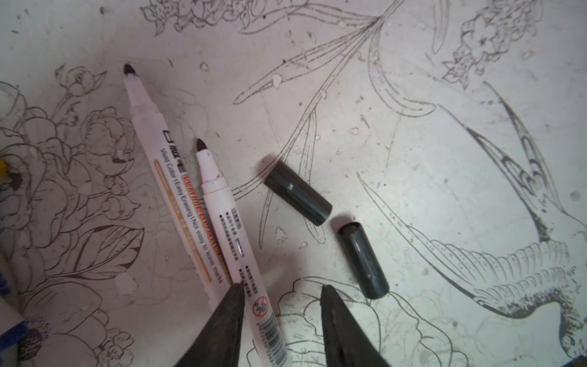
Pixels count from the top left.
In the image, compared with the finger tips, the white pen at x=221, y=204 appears higher.
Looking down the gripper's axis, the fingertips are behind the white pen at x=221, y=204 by 2.1cm.
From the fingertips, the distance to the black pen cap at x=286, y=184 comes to 4.9cm.
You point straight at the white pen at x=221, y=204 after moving 2.8cm to the left and 3.4cm up.
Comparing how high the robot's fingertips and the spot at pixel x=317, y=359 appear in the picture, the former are higher.
